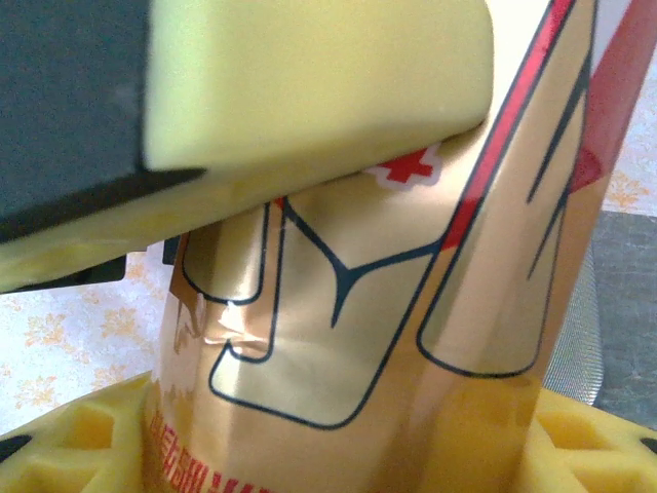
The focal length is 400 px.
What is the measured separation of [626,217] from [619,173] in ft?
0.199

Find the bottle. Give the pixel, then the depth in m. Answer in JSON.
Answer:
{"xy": [411, 307], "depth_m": 0.058}

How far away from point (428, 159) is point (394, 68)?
0.051 feet

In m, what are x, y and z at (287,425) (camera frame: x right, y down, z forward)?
(-0.007, 0.027, 0.059)

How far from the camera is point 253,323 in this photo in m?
0.059

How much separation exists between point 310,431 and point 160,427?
26 mm

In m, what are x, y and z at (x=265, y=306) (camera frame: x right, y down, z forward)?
(-0.010, 0.009, 0.059)

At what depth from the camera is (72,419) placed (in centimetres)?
7.0

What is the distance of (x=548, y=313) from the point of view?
0.061m

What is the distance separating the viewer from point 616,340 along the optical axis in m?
0.390

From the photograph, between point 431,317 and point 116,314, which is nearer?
point 431,317

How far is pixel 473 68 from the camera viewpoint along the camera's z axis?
50mm

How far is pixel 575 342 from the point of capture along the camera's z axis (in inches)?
11.46

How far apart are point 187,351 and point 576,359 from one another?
322mm

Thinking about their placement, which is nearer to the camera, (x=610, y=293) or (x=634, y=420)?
(x=634, y=420)

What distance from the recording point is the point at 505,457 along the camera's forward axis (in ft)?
0.189

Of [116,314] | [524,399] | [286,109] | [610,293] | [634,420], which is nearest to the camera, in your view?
[286,109]

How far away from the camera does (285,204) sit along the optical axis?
57 mm
